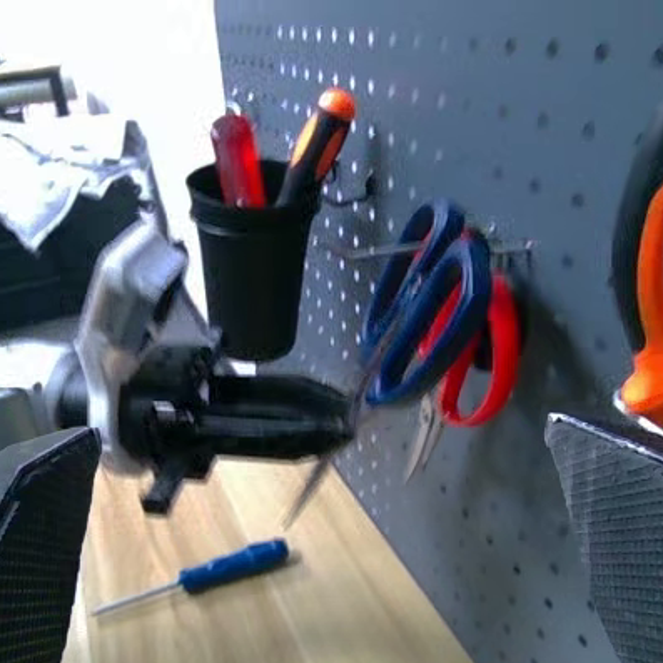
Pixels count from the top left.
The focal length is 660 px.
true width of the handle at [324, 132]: 2.4cm.
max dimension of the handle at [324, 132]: 7.0cm.
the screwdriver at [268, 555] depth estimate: 51.3cm.
